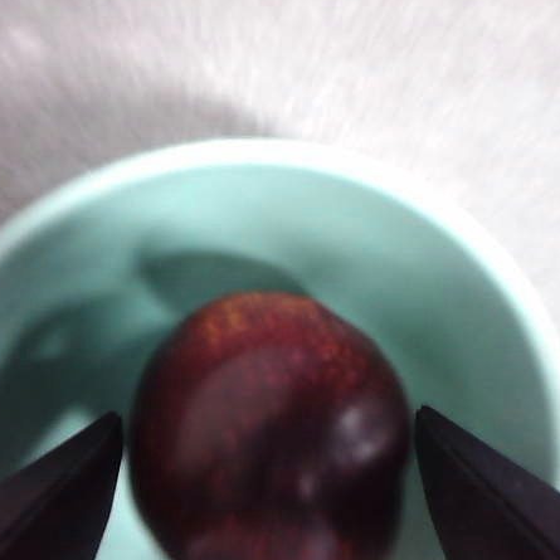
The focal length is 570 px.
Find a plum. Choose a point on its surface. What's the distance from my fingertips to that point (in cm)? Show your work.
Where the fingertips would meet: at (275, 426), depth ≈ 12.3 cm
Plum: at (268, 441), depth ≈ 9.6 cm
Ahead = object depth − fingertip depth = 9.6 − 12.3 = -2.7 cm
Right of the fingertips ≈ -0.1 cm
Down from the fingertips ≈ -0.4 cm
Straight-line distance = √(ahead² + right² + down²) = √((-2.7)² + (-0.1)² + (-0.4)²) = 2.7 cm
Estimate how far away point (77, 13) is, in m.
0.142
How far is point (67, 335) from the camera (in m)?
0.131
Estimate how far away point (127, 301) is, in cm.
13.9
